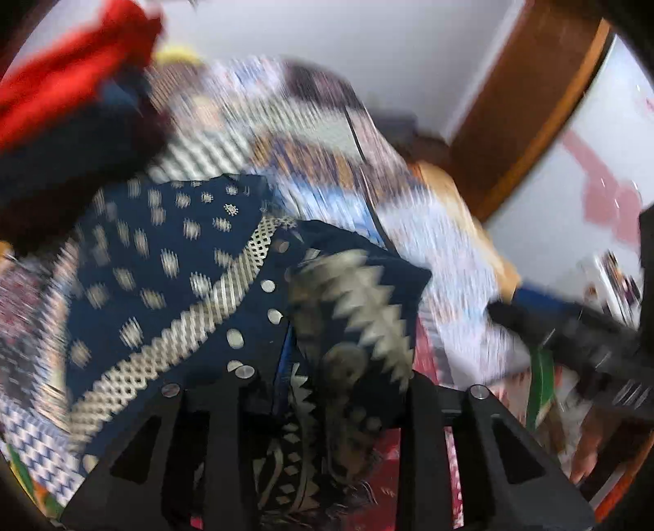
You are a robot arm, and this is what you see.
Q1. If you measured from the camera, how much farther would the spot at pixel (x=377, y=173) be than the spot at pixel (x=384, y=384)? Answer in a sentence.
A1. Measured from the camera, the spot at pixel (x=377, y=173) sits behind the spot at pixel (x=384, y=384) by 34.2 cm.

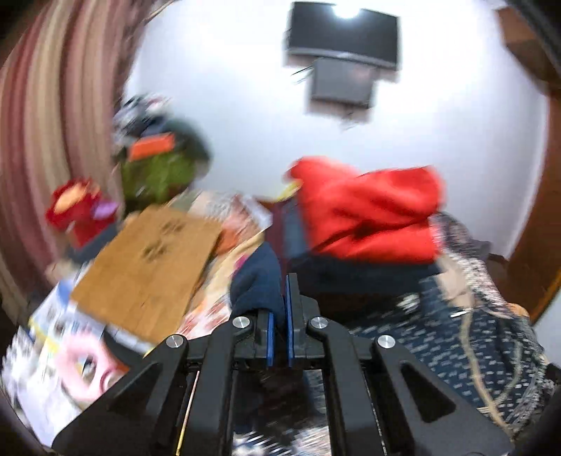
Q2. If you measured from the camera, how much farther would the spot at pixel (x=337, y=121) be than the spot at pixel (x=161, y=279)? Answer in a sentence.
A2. Measured from the camera, the spot at pixel (x=337, y=121) sits behind the spot at pixel (x=161, y=279) by 77.7 cm.

